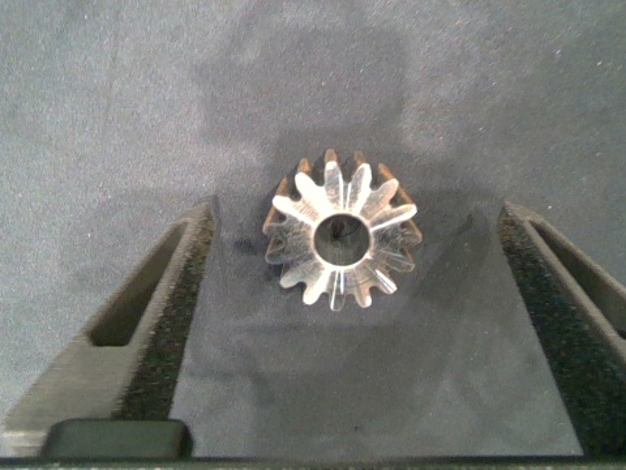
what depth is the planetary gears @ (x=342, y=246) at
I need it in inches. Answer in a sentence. I'd estimate 4.7 inches.
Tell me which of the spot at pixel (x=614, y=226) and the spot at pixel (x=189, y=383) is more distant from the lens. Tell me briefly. The spot at pixel (x=189, y=383), I'd say.
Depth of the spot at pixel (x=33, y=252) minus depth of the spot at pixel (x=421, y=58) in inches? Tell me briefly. 0.9 inches, approximately.
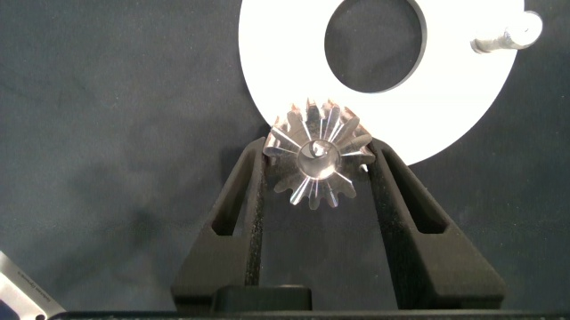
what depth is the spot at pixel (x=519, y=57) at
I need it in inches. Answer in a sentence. I'd estimate 5.8 inches.
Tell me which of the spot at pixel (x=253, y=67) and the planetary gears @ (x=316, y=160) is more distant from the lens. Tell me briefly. The spot at pixel (x=253, y=67), I'd say.
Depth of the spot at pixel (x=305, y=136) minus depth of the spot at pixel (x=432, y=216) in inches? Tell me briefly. 0.9 inches, approximately.
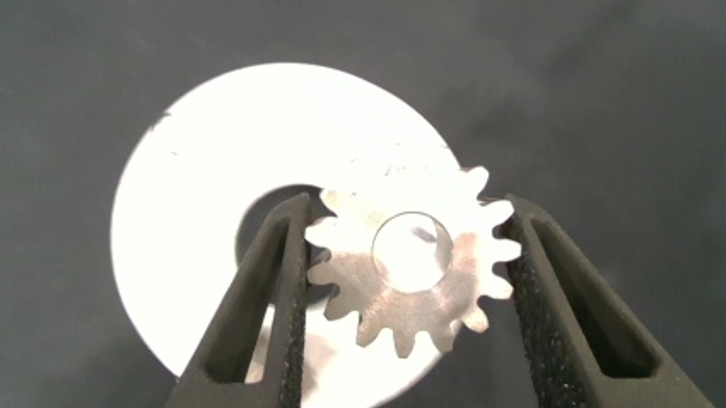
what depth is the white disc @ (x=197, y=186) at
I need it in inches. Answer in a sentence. I'd estimate 8.4 inches.
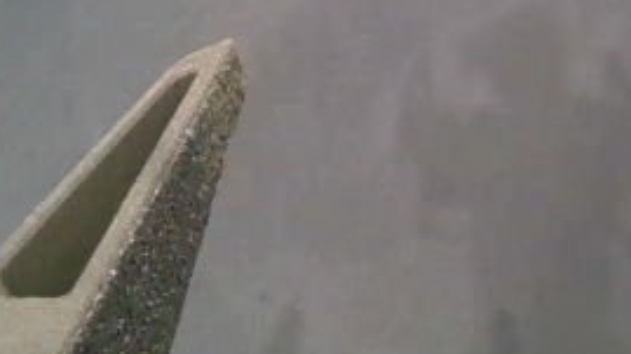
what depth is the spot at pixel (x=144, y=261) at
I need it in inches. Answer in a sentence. I'd estimate 3.6 inches.
